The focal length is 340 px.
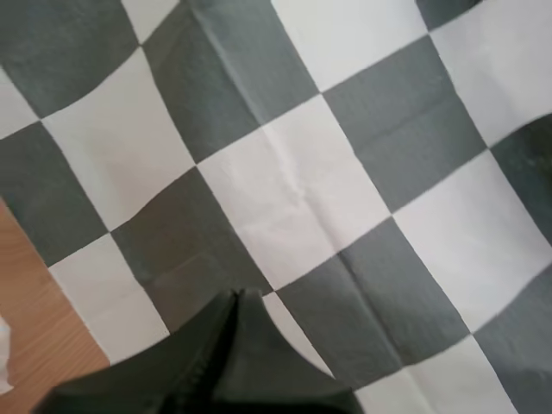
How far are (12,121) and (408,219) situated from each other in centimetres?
46.2

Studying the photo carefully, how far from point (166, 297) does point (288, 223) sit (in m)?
0.174

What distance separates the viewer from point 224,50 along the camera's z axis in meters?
0.338

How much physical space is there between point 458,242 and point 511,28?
0.733ft

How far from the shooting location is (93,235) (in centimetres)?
40.0

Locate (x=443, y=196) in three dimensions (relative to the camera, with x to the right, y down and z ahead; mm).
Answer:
(172, -15, 346)

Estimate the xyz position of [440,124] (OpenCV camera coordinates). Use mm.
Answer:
(166, -88, 341)

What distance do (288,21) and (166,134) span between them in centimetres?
17.1

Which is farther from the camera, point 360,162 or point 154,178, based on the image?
point 154,178

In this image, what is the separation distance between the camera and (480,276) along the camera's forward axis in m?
0.352

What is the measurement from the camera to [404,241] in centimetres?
34.7

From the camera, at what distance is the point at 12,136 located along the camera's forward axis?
1.276 ft

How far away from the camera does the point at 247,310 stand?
0.098 meters

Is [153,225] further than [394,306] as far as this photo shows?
Yes

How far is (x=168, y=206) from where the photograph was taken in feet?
1.209

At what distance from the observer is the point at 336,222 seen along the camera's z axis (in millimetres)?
346

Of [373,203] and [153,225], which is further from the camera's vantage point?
[153,225]

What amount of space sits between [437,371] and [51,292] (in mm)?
447

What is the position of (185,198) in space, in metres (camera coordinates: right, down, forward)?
(-0.099, -0.012, 0.359)

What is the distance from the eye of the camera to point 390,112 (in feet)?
1.107

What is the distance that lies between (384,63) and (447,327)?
28.5 centimetres
